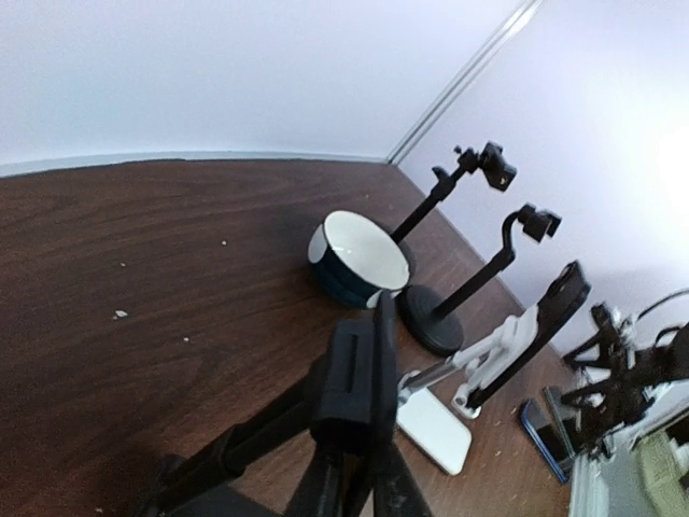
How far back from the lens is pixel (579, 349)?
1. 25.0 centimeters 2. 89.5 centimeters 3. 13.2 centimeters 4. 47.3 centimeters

4

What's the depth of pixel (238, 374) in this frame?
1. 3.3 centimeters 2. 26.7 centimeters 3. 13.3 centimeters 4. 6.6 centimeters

2

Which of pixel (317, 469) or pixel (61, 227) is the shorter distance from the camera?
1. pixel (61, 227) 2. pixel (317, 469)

2

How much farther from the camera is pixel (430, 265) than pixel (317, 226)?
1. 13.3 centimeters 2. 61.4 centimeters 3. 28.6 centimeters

1

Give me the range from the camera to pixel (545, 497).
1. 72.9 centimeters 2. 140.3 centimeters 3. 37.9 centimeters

3

